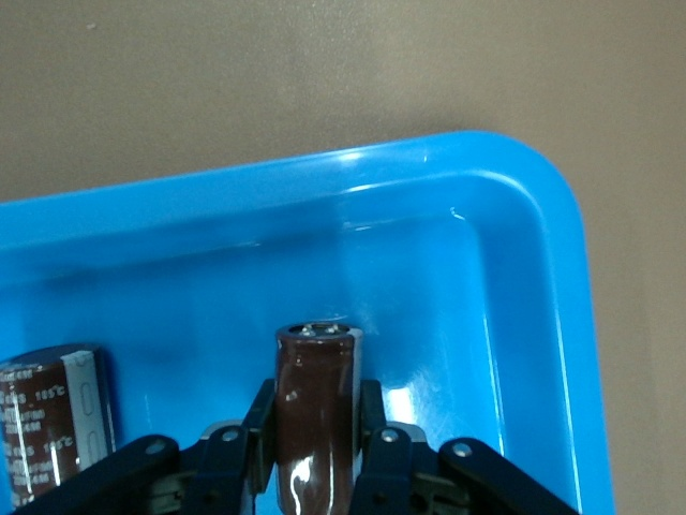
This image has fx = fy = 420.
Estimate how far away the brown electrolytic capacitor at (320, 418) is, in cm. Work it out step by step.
Physical size ~ 2.7 cm
Edges: (276, 418), (359, 418)
Size in the image = 359 - 276 = 83 px
Depth = focal length * physical size / size in the image = 420 * 2.7 / 83 = 13.7 cm
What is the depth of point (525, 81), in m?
0.158
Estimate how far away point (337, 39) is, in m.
0.152
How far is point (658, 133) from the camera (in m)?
0.163
